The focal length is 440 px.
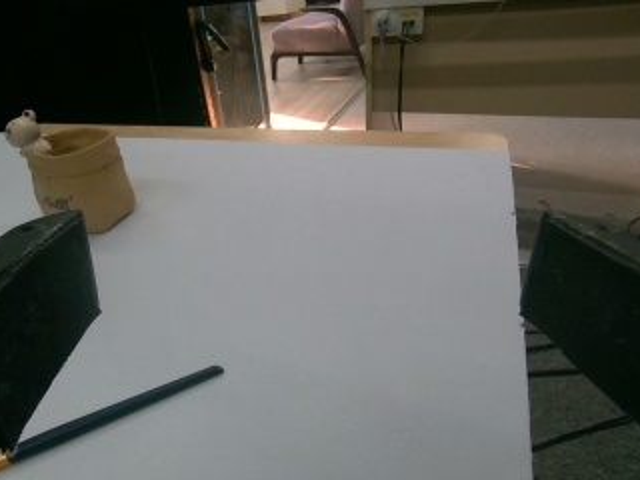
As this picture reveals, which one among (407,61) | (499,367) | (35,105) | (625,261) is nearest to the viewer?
(625,261)

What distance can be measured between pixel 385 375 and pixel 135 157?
430 millimetres

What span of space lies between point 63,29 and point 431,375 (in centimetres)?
142.8

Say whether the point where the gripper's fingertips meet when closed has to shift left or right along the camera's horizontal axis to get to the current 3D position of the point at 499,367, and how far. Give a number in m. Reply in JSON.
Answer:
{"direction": "right", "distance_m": 0.092}

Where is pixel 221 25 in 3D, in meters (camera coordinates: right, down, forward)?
(-0.418, -0.907, 1.795)

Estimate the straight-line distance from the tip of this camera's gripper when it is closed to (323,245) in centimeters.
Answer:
22.3

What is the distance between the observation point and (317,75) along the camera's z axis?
369.9 cm

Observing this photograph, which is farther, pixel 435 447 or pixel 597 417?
pixel 597 417

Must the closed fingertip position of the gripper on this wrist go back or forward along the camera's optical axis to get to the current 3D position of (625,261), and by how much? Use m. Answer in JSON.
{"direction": "back", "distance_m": 0.042}

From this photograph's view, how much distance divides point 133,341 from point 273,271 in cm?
10.5

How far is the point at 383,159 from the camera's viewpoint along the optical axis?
0.46 metres

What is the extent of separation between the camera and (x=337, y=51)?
3412 mm

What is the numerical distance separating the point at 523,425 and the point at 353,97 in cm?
302.9

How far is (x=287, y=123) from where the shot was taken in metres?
2.72

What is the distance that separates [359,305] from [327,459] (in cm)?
10.3

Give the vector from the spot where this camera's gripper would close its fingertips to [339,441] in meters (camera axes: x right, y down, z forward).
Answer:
(0.009, 0.086, 0.088)

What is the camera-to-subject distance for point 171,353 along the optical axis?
0.830ft

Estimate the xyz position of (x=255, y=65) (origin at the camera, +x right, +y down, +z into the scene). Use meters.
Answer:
(-0.321, -0.859, 2.107)

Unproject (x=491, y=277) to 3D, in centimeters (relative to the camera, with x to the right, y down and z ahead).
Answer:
(11.0, 2.4, 29.0)

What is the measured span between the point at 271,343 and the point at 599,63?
1540 mm

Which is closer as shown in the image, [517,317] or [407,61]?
[517,317]

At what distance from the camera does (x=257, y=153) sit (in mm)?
501

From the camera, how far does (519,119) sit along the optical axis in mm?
2440

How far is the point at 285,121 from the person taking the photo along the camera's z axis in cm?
274.6

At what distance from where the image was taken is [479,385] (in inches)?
8.73

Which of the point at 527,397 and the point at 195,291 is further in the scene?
the point at 195,291

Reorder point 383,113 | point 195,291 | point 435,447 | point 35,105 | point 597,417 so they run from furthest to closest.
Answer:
point 383,113
point 35,105
point 597,417
point 195,291
point 435,447
